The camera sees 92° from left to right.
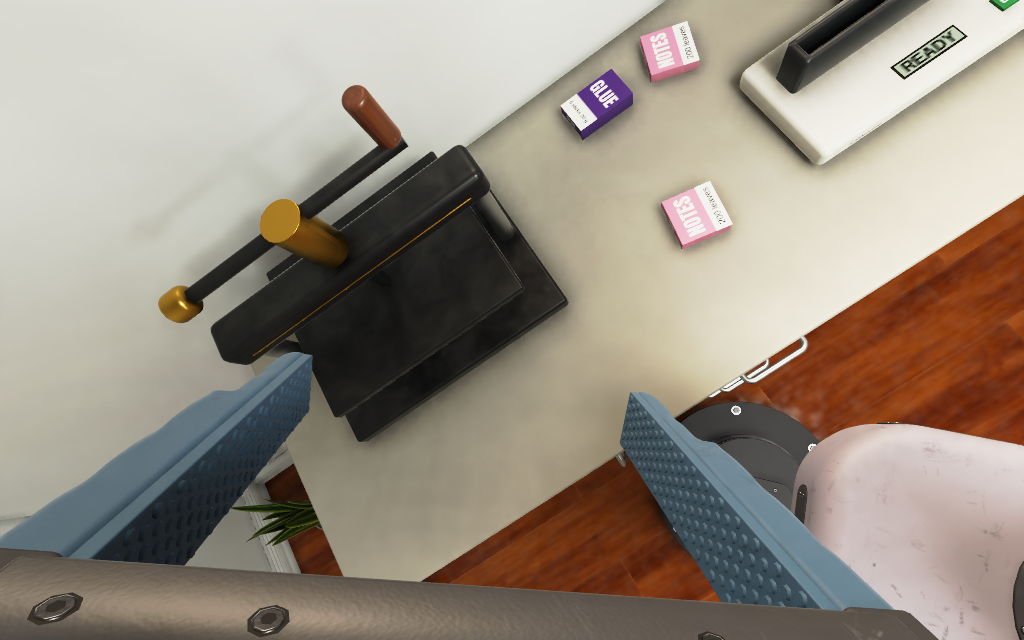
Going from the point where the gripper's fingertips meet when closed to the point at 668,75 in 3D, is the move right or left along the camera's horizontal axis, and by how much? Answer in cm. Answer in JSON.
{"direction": "right", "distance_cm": 26.9}

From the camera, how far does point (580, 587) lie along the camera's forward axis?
148.4 cm

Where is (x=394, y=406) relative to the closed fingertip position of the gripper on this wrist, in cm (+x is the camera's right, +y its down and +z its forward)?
(-16.9, 10.3, 57.8)

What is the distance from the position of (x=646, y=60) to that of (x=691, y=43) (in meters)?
0.072

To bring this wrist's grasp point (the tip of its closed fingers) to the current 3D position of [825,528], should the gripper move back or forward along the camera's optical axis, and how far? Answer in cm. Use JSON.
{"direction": "forward", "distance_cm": 14.6}

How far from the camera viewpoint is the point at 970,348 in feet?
4.474

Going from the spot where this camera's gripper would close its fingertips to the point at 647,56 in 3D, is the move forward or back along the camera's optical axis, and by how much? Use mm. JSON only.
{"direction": "forward", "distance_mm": 600}

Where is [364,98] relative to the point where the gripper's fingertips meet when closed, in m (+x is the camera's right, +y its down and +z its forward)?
(-0.110, -0.223, 0.222)

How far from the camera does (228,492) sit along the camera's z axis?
0.426 ft

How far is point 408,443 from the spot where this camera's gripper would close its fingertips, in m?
0.632

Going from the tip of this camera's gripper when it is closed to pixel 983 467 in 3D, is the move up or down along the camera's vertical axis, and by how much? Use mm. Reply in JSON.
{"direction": "down", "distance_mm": 65}

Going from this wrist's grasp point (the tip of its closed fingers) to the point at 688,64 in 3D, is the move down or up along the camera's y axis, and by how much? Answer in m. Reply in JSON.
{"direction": "up", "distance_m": 0.438}

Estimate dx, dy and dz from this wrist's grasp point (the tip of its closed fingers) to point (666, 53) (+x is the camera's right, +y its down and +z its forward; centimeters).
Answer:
(26.3, -46.0, 59.3)

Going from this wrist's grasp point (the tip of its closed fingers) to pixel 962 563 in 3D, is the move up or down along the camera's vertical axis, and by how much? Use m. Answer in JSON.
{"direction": "down", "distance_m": 0.126}

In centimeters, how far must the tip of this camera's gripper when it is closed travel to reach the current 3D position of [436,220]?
43.3

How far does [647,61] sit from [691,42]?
0.072 m

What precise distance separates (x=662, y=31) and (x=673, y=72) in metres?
0.072

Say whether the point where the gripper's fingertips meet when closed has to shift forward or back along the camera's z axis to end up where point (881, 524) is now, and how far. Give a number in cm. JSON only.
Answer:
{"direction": "forward", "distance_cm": 13.5}

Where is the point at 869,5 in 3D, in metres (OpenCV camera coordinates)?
(0.482, -0.424, 0.671)

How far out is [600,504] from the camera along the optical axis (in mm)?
1516
